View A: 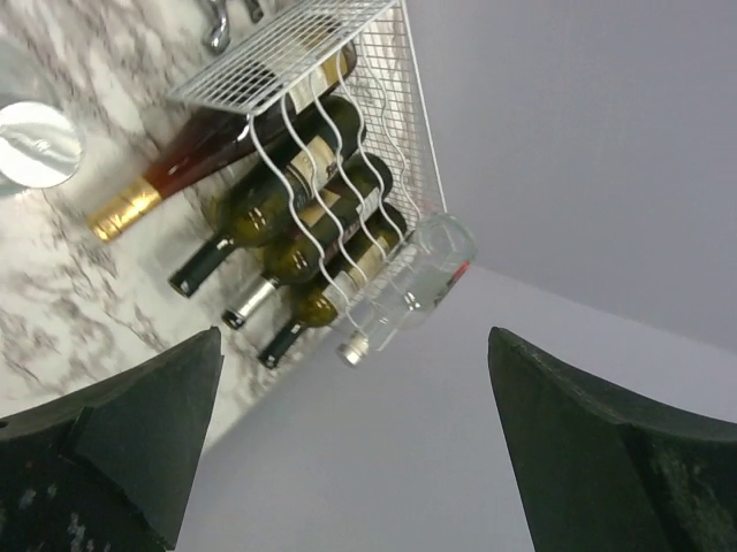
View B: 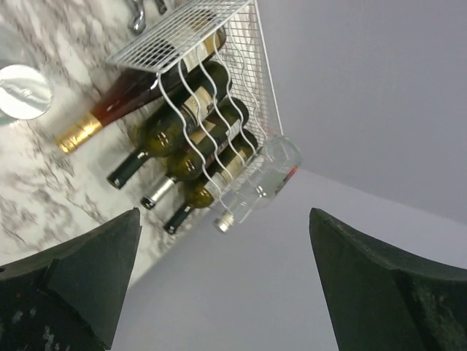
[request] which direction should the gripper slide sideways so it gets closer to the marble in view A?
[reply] left
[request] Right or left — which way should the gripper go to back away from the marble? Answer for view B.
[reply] right
